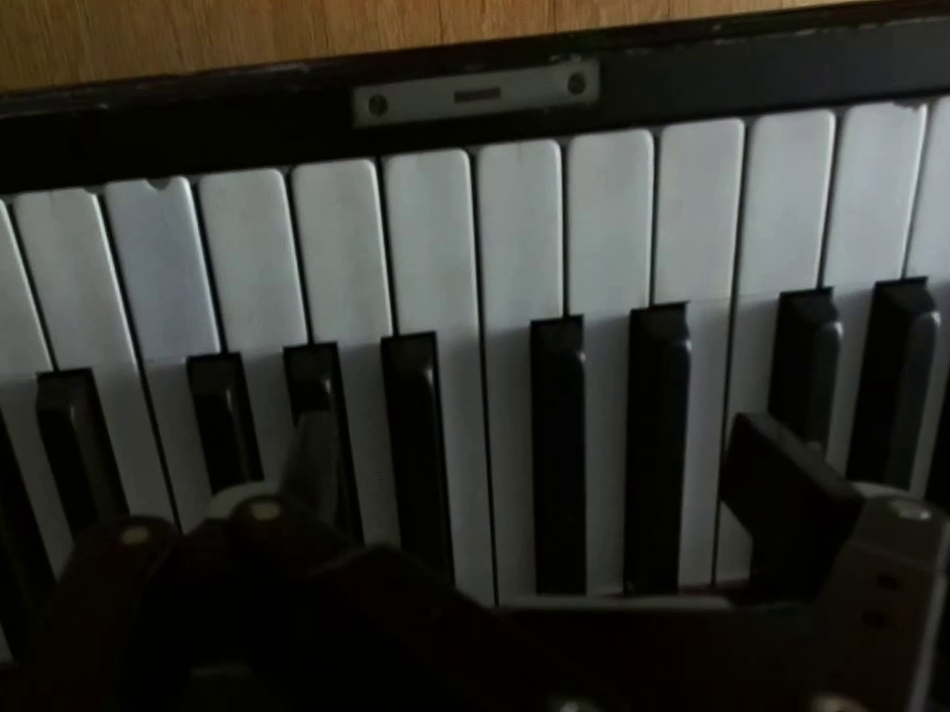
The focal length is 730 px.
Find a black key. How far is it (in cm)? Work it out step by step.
Position in the image: (559, 332)
Endpoints: (533, 456), (584, 455)
Apparent span = √((584 − 533)² + (456 − 455)²) = 51 px
True span ≈ 1.5 cm
Depth = focal length × true span ÷ apparent span = 730 × 1.5 ÷ 51 = 21.5 cm
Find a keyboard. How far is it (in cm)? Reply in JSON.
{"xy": [541, 248], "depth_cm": 19.5}
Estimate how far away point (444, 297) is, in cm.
19.9
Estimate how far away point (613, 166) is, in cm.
18.8
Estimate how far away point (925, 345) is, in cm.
19.9
